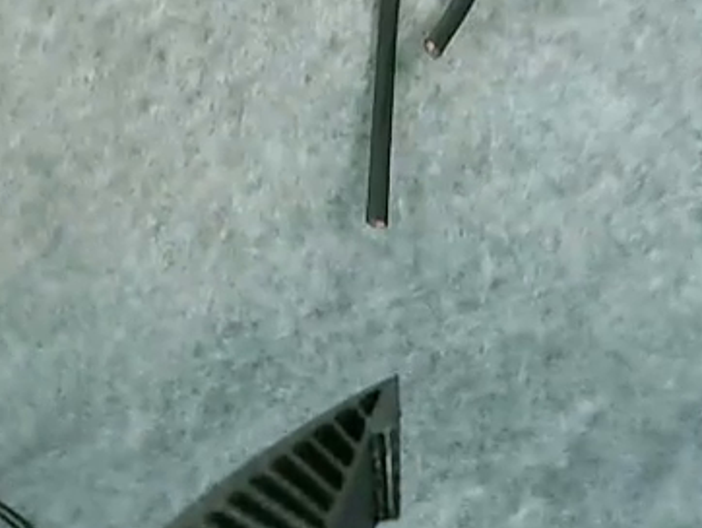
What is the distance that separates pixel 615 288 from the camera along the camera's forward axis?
0.642 ft

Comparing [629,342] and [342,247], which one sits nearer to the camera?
[629,342]

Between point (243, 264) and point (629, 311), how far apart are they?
9.9 centimetres

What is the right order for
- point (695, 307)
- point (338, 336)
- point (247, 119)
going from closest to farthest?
1. point (695, 307)
2. point (338, 336)
3. point (247, 119)

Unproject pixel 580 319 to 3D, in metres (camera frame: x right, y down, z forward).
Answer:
(0.053, 0.013, 0.197)

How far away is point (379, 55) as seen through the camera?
0.744 feet

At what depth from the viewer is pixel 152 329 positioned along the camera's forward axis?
238 millimetres

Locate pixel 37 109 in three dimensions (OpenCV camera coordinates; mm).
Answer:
(-91, -45, 269)

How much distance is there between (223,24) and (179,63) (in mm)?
17

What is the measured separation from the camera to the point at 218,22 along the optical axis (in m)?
0.253

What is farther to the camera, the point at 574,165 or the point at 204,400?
the point at 204,400

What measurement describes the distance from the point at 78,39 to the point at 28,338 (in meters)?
0.089

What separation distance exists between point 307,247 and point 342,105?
3.9 centimetres

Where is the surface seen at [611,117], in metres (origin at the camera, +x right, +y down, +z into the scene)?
(0.062, -0.035, 0.205)

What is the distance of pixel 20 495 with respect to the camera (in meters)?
0.241

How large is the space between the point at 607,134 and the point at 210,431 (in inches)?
4.82

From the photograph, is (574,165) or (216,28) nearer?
(574,165)

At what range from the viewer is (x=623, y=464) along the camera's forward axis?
0.186 metres

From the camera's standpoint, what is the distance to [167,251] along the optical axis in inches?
9.51

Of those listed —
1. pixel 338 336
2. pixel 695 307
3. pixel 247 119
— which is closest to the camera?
pixel 695 307

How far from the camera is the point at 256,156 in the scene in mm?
238

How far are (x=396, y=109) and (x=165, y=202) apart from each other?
69 millimetres

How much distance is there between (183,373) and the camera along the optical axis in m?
0.231
